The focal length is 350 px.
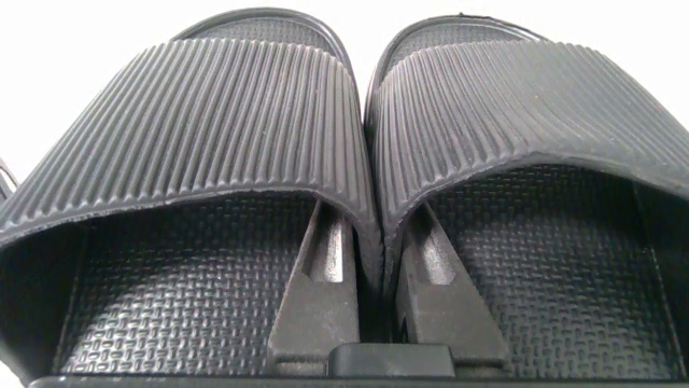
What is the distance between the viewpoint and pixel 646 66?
1.207 ft

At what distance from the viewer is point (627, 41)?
1.243 feet

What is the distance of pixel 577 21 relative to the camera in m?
0.393

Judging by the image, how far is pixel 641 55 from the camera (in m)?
0.373

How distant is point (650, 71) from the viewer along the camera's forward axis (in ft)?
1.201

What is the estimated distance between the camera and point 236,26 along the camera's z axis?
13.7 cm

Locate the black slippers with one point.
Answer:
(366, 140)
